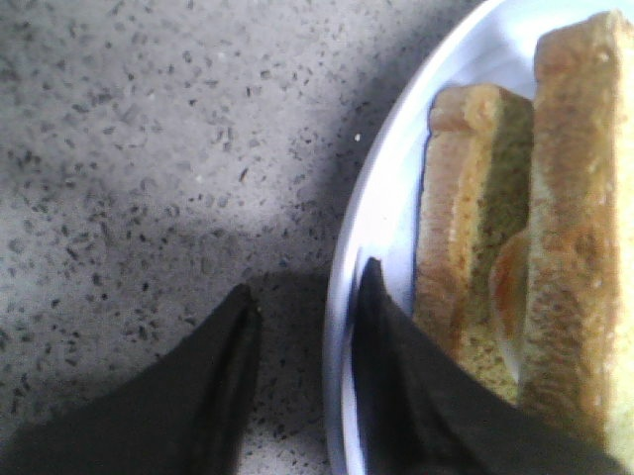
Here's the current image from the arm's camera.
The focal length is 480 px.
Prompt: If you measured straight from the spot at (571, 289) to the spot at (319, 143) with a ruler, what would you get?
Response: Approximately 7.4 cm.

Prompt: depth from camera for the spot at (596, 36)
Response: It's 11.1 cm away.

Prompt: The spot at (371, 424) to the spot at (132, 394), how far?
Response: The distance is about 5.0 cm.

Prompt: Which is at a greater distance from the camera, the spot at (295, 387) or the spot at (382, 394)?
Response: My answer is the spot at (295, 387).

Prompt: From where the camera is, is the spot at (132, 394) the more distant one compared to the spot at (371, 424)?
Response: no

